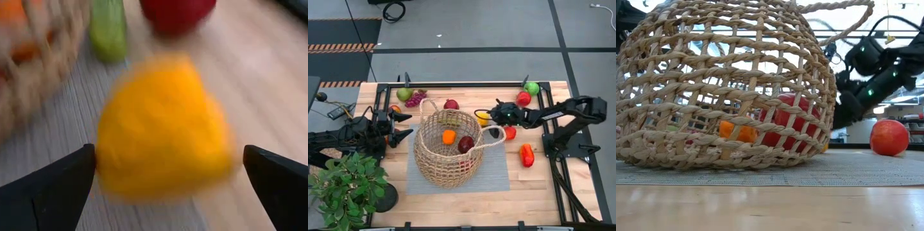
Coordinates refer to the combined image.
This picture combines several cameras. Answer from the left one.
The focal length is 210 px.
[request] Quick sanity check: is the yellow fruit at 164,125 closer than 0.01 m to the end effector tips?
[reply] no
